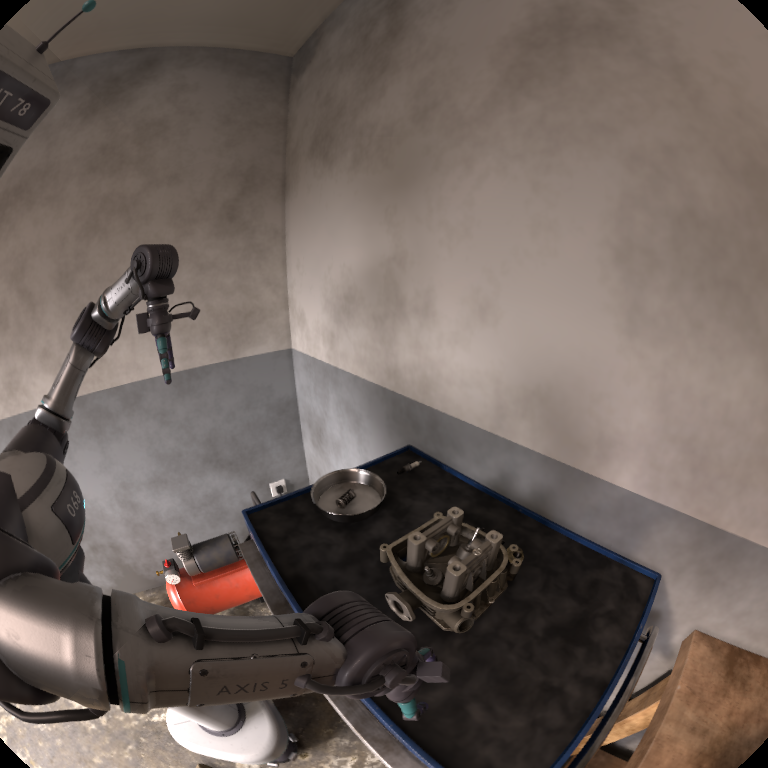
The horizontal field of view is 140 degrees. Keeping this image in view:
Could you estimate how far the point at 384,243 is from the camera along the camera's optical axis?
0.73 m

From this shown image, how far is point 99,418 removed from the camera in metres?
0.89

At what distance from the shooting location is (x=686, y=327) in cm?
28.0

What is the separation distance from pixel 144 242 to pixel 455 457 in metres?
1.28

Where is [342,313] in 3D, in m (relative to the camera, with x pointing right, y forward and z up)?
(-0.130, 0.964, 0.221)

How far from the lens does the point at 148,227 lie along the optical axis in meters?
0.85

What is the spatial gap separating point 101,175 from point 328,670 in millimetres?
1485

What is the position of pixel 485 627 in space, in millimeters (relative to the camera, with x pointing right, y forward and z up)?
(143, 335, -344)

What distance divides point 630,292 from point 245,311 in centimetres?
127.7

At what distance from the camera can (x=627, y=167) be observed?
27.6 cm

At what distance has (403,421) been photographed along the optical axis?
2.737ft

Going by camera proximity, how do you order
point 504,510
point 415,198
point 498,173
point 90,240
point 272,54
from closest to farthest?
point 498,173
point 504,510
point 415,198
point 90,240
point 272,54

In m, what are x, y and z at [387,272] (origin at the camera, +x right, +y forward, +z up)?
(0.009, 0.752, 0.278)

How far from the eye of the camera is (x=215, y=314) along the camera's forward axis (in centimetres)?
112.4

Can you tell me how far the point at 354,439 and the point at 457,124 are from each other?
97.3cm

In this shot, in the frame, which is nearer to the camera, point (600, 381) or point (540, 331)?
point (600, 381)

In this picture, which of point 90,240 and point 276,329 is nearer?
point 90,240

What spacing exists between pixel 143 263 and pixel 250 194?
3.183ft

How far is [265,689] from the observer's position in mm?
93

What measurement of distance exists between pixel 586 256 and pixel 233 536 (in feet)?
4.80

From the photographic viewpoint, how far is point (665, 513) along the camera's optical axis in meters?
0.33

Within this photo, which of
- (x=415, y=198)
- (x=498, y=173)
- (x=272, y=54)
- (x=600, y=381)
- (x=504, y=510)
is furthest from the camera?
(x=272, y=54)
